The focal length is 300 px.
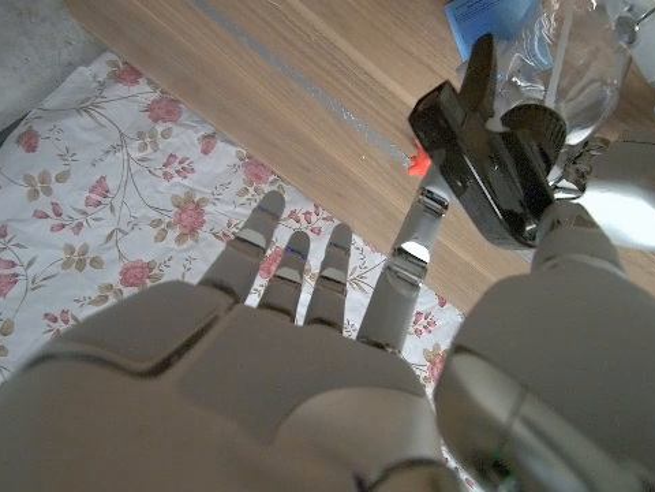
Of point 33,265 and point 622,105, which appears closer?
point 622,105

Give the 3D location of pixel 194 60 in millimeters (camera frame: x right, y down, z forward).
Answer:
(-205, -267, 504)

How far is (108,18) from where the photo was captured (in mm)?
546

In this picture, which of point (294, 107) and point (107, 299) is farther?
point (107, 299)

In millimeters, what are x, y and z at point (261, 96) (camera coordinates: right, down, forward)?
(-98, -209, 479)

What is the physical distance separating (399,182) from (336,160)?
0.111 m

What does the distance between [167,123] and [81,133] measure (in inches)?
5.44

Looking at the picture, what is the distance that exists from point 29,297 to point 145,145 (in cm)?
29.7

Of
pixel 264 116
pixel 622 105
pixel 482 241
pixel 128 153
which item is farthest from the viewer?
pixel 128 153

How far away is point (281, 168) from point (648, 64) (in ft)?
1.770

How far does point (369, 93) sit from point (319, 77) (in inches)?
2.68

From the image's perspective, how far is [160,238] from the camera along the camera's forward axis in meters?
0.585

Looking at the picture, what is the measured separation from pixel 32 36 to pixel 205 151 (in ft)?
1.029

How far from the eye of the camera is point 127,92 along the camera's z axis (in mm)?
627

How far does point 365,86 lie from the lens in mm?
357

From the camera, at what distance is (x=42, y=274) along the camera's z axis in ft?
1.757

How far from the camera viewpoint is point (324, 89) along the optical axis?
15.60 inches

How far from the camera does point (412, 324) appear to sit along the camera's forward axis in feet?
2.106

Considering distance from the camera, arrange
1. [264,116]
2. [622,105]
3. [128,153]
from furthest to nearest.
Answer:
[128,153]
[264,116]
[622,105]

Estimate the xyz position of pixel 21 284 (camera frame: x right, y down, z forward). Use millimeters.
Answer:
(-485, 59, 526)

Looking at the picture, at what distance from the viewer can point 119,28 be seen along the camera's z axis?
0.551 m

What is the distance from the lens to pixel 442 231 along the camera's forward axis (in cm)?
48.0

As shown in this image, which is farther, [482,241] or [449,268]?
[449,268]
